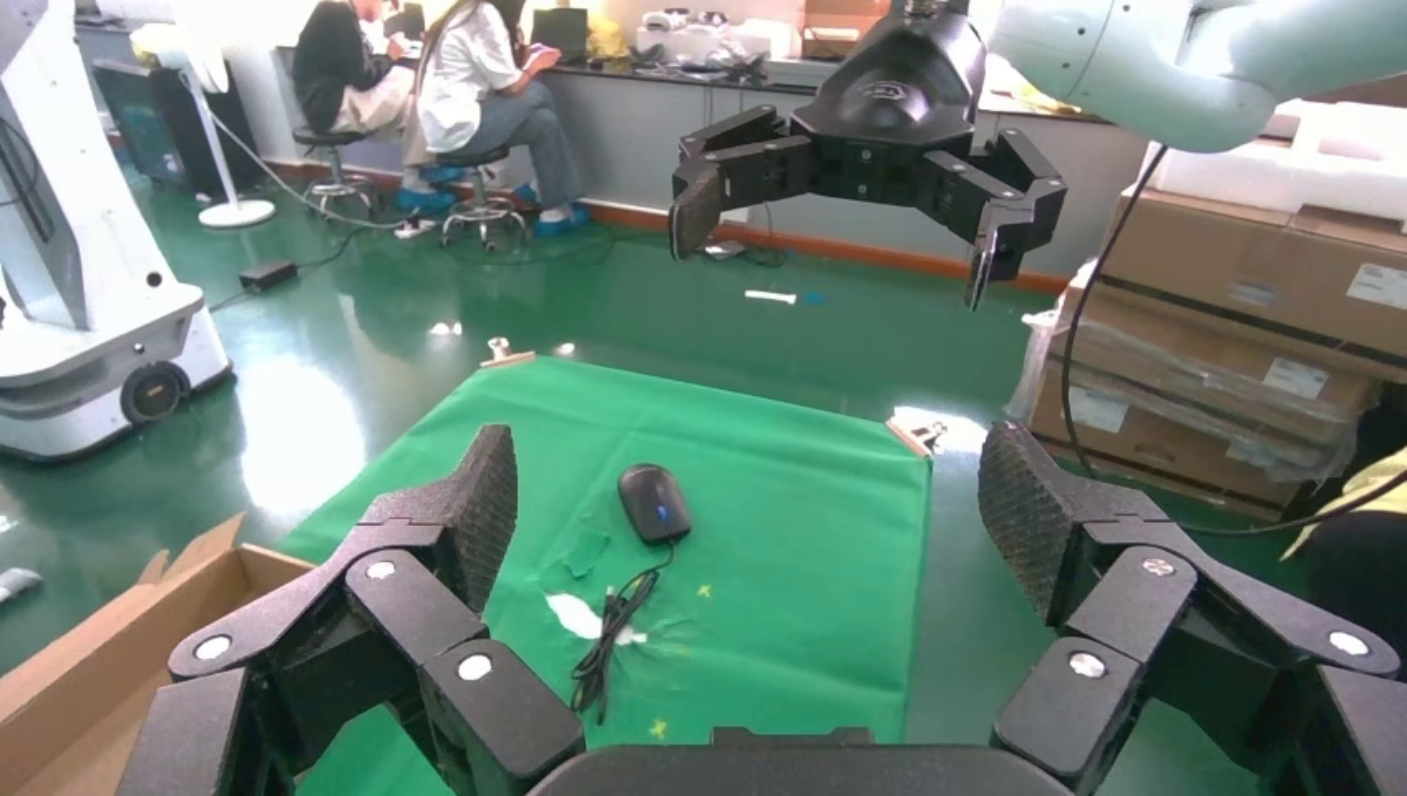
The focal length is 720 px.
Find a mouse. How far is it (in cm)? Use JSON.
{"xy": [656, 503], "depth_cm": 69.8}
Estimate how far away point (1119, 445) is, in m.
1.388
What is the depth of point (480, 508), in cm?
13.2
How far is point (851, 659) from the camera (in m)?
0.595
